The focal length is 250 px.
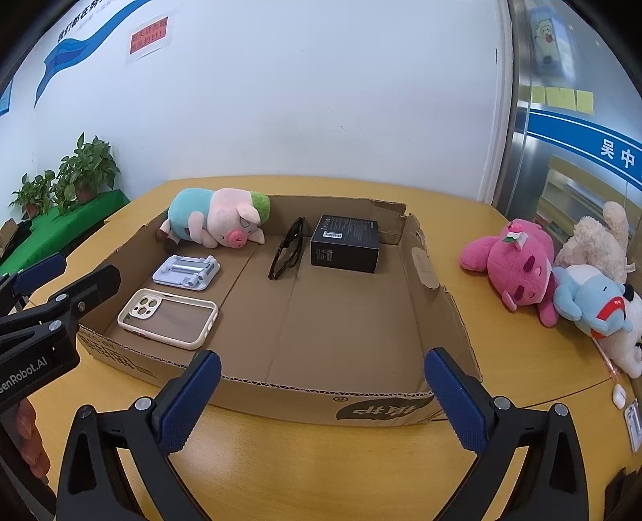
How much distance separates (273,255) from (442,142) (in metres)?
0.721

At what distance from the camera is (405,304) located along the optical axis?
322mm

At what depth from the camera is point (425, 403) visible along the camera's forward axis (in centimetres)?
14.9

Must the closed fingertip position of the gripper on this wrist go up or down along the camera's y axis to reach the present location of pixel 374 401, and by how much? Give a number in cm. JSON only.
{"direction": "down", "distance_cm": 4.5}

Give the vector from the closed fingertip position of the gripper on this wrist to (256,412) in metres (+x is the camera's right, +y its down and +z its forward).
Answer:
(-0.058, 0.082, 0.061)

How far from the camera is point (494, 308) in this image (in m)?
0.324

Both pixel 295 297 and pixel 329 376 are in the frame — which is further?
pixel 295 297

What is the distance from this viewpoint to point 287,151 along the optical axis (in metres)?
0.782

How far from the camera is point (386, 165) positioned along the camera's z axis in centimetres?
77.6

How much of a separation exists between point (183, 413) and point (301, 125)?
2.831 feet

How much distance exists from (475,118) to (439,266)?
0.660m

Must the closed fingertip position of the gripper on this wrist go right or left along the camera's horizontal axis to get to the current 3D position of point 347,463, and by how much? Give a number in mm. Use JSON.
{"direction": "right", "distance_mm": 22}

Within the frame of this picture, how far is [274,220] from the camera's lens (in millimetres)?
445

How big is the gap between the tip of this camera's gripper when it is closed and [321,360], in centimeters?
13.2

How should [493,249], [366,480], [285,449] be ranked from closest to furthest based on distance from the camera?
[366,480] → [285,449] → [493,249]

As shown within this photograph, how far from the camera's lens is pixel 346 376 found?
23.6cm

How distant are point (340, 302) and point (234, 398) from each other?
0.188m

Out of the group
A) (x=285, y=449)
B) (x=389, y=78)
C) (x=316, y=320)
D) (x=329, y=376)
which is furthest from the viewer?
(x=389, y=78)

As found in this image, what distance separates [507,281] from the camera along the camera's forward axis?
31.0 cm

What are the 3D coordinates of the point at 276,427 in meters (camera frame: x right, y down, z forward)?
(-0.041, 0.137, 0.195)

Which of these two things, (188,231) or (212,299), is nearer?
(212,299)

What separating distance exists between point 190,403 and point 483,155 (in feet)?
3.332

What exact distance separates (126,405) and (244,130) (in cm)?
87.3

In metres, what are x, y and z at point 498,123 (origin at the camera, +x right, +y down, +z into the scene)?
(0.641, -0.559, 0.582)

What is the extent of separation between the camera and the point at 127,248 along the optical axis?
290mm

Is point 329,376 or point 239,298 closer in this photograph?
point 329,376

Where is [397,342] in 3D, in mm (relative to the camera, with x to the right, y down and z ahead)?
(89, 74, 272)
